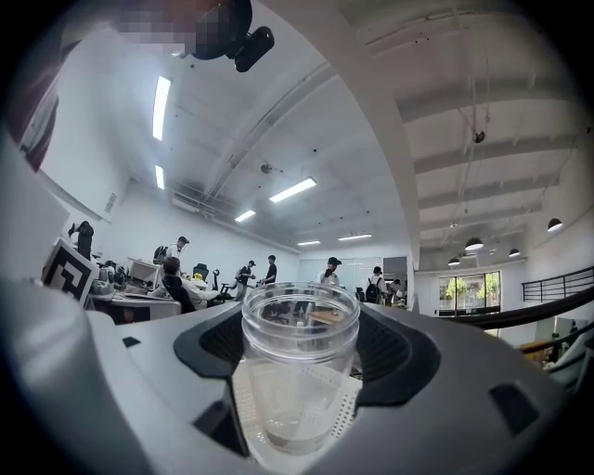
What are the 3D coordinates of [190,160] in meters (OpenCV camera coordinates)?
(-2.885, -1.976, 2.892)

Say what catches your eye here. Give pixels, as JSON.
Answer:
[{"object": "clear cup", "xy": [298, 361]}]

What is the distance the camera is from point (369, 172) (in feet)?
9.854

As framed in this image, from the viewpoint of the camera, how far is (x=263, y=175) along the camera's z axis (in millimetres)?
3644

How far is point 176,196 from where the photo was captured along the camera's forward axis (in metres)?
3.817

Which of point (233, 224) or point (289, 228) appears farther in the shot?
point (289, 228)

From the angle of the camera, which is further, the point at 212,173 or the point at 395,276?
the point at 395,276

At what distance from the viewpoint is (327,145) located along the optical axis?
251.8cm

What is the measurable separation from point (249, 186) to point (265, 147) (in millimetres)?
1711

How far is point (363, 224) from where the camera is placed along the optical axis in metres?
5.586

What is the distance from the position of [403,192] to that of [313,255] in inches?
239.74

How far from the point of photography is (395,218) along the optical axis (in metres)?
4.643

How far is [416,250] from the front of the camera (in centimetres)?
306.9

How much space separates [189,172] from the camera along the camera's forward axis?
3292 mm

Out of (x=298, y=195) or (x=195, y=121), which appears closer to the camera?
(x=195, y=121)

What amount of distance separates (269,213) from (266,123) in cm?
407.0

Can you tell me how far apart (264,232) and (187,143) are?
4590 mm

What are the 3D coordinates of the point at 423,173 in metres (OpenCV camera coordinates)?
(2.810, -1.436, 2.440)
